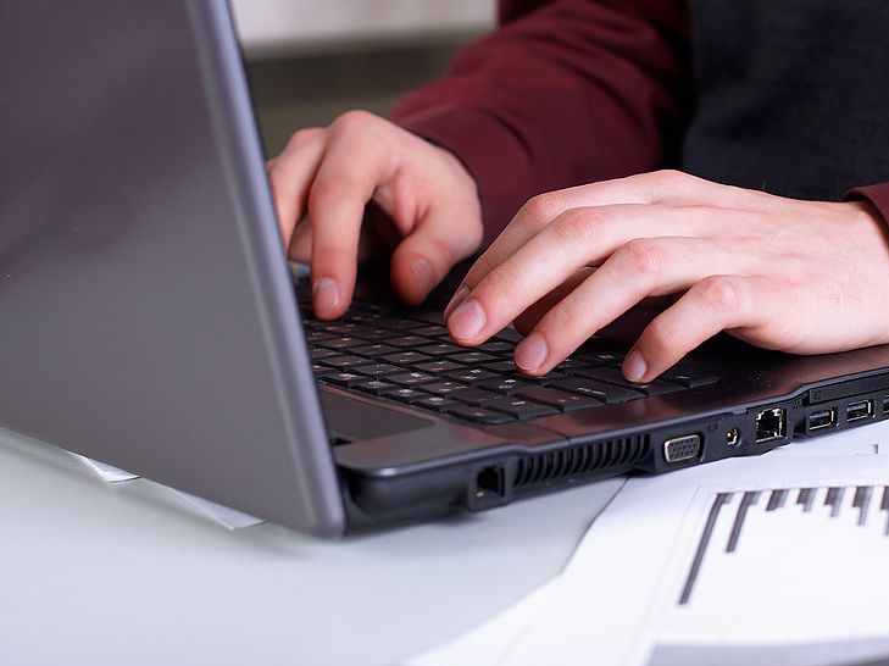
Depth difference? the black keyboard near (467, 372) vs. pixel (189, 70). Around 18.1 centimeters.
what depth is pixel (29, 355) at Around 71.4 centimeters.
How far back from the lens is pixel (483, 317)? Around 76.0 centimeters.
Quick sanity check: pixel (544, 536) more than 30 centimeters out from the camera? Yep.
